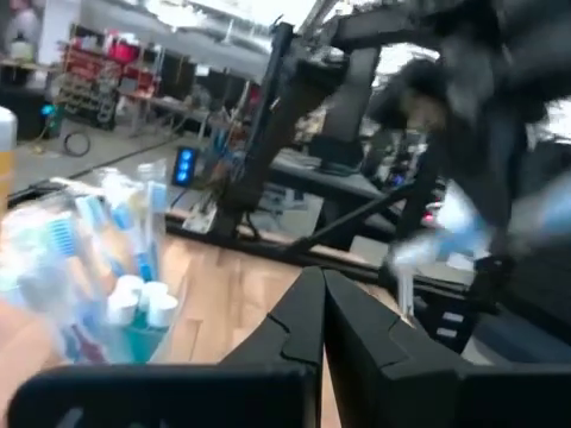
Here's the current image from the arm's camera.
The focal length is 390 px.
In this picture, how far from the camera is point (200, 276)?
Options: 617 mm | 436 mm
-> 617 mm
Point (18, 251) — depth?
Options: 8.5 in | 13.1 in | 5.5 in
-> 8.5 in
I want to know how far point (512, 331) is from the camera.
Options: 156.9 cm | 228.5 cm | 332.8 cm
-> 156.9 cm
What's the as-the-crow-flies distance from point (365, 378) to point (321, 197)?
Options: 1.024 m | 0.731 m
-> 1.024 m
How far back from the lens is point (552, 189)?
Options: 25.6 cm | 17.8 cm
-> 25.6 cm
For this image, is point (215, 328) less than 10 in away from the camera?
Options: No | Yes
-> No
